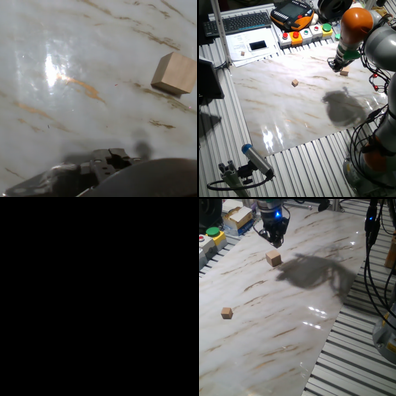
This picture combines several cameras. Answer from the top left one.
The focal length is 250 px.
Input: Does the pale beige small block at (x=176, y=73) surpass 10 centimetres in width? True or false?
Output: False
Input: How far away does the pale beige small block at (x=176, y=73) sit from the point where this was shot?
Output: 38.1 centimetres
